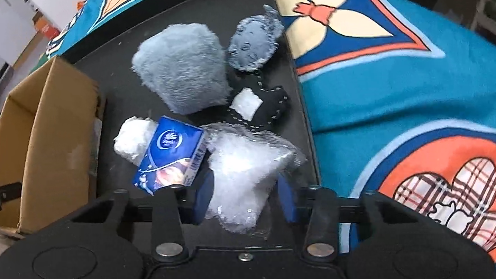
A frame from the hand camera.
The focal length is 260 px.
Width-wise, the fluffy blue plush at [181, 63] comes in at 6.8 centimetres.
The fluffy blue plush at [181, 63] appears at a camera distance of 18.3 centimetres.
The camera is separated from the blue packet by 20.5 centimetres.
